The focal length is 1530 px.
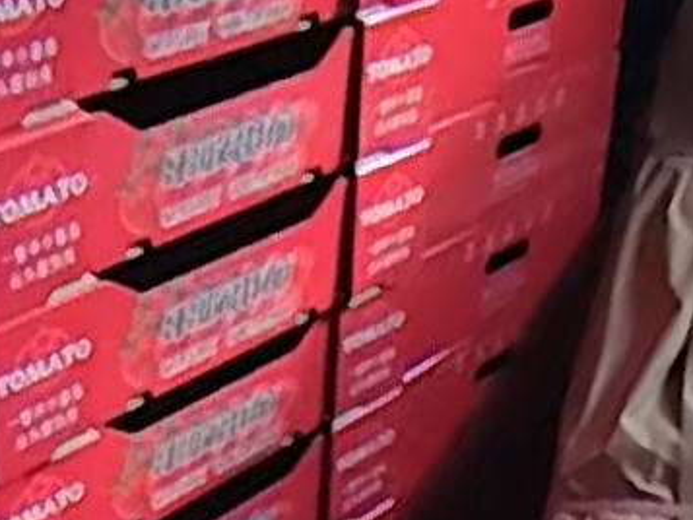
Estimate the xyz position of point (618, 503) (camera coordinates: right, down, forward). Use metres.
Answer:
(0.201, 0.181, 1.145)

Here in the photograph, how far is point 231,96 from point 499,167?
0.348 m

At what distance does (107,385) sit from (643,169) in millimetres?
626

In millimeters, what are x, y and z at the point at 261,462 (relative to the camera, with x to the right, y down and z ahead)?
(-59, 140, 1046)

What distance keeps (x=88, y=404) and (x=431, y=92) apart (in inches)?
13.19

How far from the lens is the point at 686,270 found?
124.9 centimetres

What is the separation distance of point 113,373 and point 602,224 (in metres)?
0.583

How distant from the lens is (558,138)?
1.259 metres

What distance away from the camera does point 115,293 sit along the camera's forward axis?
0.869 m

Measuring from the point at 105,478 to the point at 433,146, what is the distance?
13.31 inches

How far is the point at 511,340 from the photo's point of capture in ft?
4.222

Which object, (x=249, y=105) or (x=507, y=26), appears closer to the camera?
(x=249, y=105)

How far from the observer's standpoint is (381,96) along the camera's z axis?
100.3 cm

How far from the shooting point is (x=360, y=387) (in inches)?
43.77

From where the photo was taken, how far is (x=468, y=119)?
1.119m

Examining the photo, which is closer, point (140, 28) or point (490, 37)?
point (140, 28)

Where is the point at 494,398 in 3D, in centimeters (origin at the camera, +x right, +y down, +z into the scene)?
(12.4, 11.7, 129.7)

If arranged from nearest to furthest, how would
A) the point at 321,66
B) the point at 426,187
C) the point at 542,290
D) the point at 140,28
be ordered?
the point at 140,28 < the point at 321,66 < the point at 426,187 < the point at 542,290

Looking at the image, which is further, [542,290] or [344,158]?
[542,290]

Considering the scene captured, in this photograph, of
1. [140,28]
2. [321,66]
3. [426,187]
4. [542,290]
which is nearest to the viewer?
[140,28]

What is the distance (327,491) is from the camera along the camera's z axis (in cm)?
112.4

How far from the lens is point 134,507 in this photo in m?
0.959

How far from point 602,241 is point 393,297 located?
305mm
